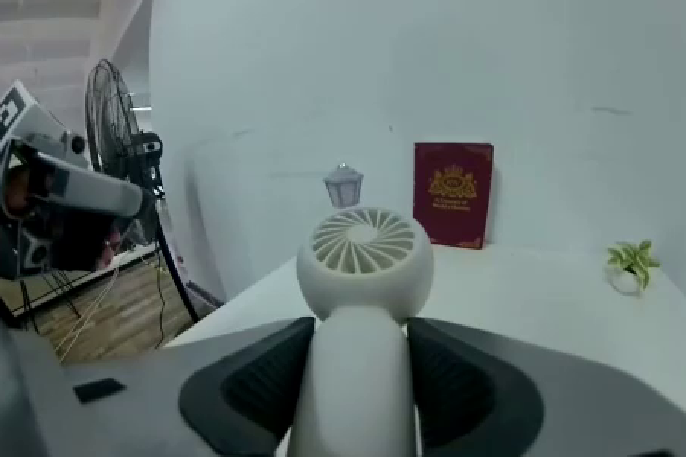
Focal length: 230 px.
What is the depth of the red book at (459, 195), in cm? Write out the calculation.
Physical span ≈ 15.2 cm
Opposite edges: (413, 194), (488, 196)
Span in pixels = √((488 - 413)² + (196 - 194)²) = 75 px
Distance from the camera = focal length × physical span / span in pixels = 230 × 15.2 / 75 = 46.6 cm
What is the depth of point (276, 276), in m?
0.406
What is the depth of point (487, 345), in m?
0.071
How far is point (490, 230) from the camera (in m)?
0.468
